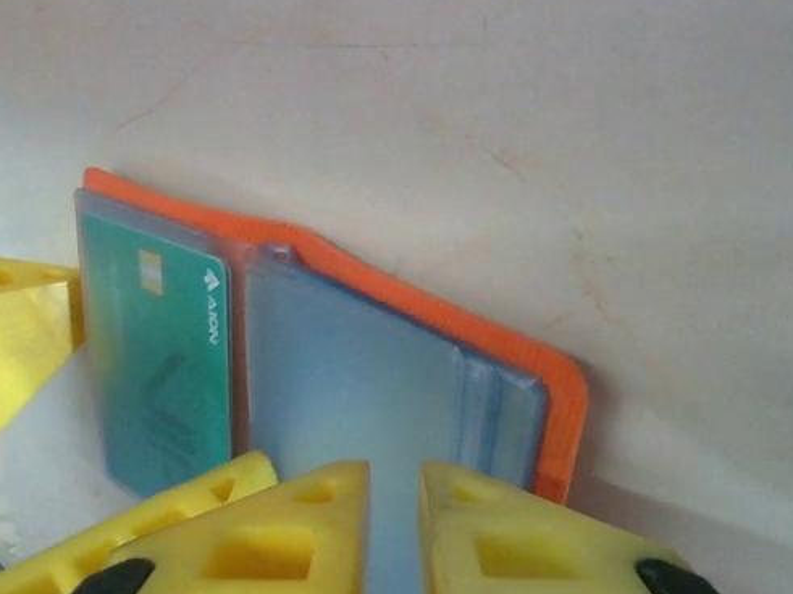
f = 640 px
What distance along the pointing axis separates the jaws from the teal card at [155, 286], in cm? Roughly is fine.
Roughly 7 cm.
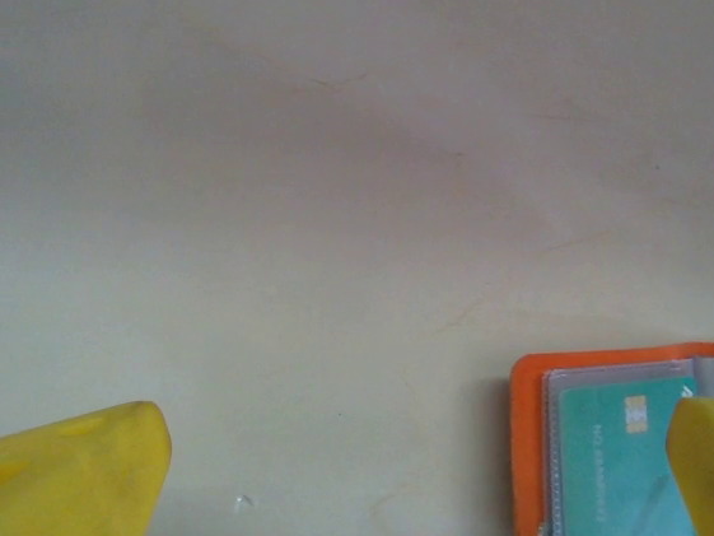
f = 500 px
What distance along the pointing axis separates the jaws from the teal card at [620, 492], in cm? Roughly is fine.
Roughly 3 cm.
